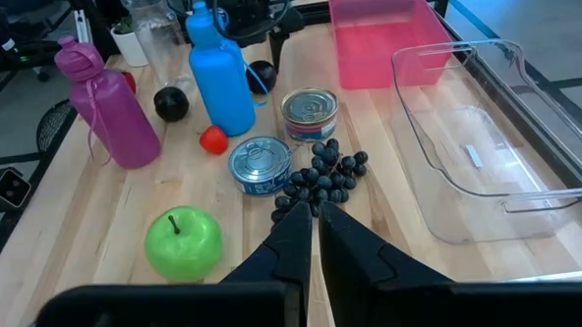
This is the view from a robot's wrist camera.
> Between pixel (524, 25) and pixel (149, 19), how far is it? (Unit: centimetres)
Somewhere around 275.0 cm.
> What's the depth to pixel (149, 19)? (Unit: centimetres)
Its depth is about 50.9 cm.
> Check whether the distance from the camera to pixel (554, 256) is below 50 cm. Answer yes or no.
Yes.
